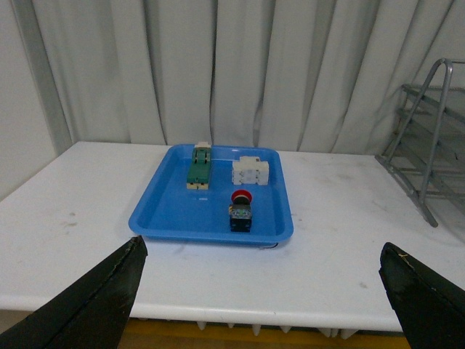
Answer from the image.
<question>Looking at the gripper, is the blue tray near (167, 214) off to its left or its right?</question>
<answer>left</answer>
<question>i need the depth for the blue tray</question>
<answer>51.9 cm</answer>
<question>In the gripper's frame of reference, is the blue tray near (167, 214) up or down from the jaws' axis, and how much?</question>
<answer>24.6 cm down</answer>
